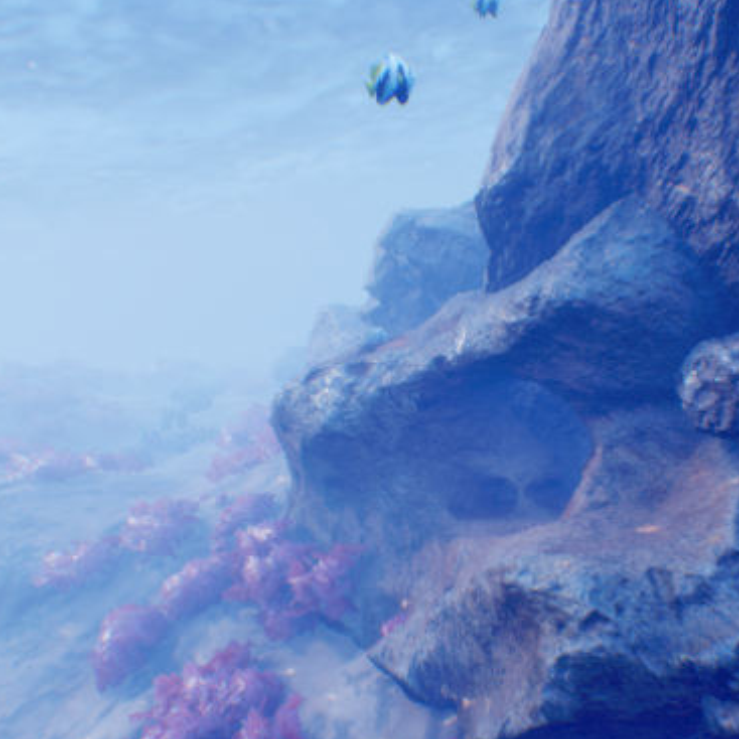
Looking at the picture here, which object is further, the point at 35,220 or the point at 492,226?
the point at 35,220

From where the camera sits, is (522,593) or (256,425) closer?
(522,593)

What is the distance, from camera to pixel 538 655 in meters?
5.39

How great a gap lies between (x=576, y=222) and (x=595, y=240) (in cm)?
83

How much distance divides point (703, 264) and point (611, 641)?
3.82 meters

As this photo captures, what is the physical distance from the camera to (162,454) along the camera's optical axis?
2527cm

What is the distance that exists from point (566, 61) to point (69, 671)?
11.4 meters

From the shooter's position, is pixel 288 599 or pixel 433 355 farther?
pixel 288 599

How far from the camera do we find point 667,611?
4969mm

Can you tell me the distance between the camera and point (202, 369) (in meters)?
42.7

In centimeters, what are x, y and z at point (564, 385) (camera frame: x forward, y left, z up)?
(752, -237, -22)

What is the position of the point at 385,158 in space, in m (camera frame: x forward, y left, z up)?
(49.13, -1.52, 15.24)

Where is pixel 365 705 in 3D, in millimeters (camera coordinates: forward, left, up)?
(7337, 27, -4000)

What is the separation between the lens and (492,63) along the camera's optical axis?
30.5 meters

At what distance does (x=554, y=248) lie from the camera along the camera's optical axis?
8165mm

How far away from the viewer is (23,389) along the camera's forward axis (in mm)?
25775

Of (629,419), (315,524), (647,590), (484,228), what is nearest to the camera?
(647,590)

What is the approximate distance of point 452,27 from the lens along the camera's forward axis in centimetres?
2538

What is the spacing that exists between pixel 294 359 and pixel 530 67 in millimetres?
25148

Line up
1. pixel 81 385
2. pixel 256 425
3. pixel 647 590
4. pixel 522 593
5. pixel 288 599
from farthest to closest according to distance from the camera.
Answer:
pixel 81 385
pixel 256 425
pixel 288 599
pixel 522 593
pixel 647 590

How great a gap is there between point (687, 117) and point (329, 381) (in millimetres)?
5776

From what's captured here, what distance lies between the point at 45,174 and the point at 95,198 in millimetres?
8856

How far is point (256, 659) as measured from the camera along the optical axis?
348 inches
